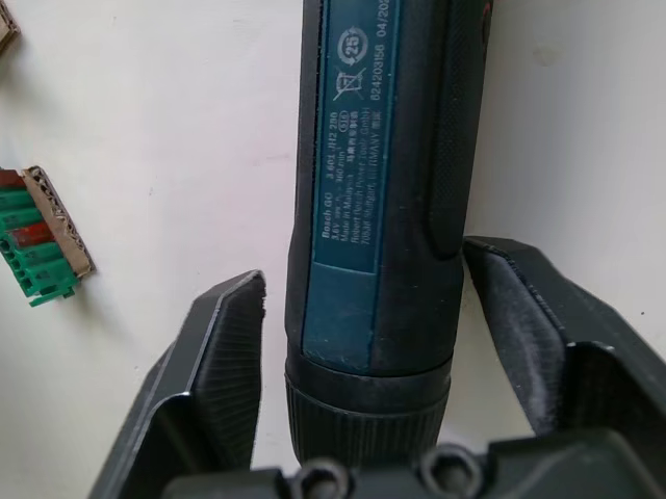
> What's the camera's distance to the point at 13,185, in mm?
122 mm
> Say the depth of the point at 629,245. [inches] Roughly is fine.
3 in
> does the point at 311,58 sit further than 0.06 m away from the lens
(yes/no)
yes
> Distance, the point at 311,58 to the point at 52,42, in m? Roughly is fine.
0.09 m
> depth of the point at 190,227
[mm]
114 mm
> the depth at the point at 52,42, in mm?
113 mm
